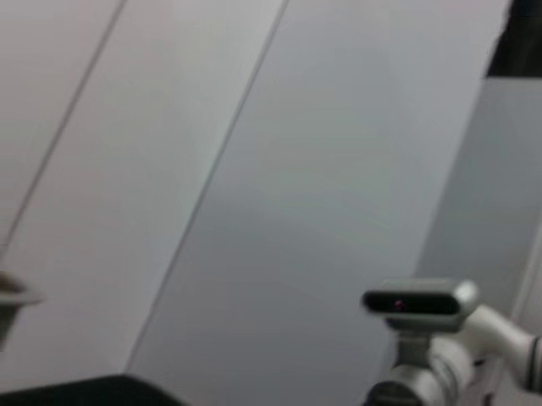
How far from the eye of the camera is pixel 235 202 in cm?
91.1

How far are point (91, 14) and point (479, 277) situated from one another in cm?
114.2

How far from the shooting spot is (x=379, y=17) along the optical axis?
1.00 metres

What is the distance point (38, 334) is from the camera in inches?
24.47

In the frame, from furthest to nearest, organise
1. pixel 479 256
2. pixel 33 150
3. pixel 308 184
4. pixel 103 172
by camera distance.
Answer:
pixel 479 256 > pixel 308 184 > pixel 103 172 > pixel 33 150

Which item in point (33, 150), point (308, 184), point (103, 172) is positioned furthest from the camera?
point (308, 184)

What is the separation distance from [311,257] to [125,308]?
30.7 centimetres

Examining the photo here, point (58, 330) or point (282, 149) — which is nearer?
point (58, 330)

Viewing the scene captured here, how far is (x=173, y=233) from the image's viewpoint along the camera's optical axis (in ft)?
2.88

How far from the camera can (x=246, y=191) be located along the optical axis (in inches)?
36.04

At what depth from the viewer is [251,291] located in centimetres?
85.4

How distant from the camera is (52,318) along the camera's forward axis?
63.7cm

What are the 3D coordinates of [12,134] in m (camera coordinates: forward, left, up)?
(0.508, 0.247, 0.069)

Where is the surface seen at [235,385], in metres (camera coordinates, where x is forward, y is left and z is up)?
(0.811, 0.048, -0.282)

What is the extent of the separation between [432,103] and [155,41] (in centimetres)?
50.8

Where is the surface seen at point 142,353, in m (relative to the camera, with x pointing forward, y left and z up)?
(0.844, 0.200, -0.241)

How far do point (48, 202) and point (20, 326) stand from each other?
14.7 cm

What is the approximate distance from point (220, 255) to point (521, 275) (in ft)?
2.73

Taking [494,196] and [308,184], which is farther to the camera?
[494,196]

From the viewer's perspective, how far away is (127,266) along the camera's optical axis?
30.30 inches

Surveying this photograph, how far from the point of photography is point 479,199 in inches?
56.32

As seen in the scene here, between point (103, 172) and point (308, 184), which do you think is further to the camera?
point (308, 184)

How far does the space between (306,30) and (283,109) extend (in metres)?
0.18
